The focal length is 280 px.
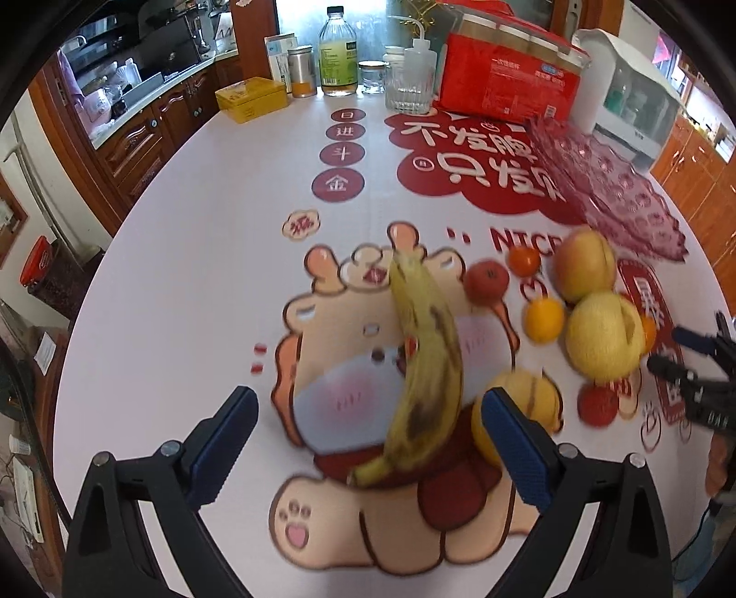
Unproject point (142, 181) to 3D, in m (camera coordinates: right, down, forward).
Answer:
(-1.039, -0.607, 0.897)

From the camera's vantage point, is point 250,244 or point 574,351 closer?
point 574,351

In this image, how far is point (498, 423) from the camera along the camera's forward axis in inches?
3.73

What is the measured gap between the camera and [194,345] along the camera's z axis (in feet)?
0.625

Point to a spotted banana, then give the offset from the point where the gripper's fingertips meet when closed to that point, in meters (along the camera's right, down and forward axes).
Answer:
(425, 363), offset (0.033, -0.007, 0.021)

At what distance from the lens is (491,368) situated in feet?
0.597

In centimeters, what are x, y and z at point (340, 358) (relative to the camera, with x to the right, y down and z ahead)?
(-1.7, 3.1, 18.7)

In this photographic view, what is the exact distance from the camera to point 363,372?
0.182m

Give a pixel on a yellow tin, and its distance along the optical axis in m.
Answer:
(250, 99), 0.358 m

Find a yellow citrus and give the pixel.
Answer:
(528, 414)

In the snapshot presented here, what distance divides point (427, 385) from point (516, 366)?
0.276 ft

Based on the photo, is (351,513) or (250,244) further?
(250,244)

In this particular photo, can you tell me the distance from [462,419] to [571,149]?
42.8 cm

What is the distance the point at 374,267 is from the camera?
0.730 feet

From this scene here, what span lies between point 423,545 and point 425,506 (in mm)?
28

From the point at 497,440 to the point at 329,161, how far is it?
1.051 ft

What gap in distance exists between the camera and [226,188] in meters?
0.281

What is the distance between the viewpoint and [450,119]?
14.79 inches

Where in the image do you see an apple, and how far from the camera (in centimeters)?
(584, 267), 16.7 centimeters

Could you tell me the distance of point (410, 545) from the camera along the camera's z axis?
0.418 ft

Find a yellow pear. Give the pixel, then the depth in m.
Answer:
[603, 338], 0.136 m

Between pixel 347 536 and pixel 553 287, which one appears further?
pixel 553 287
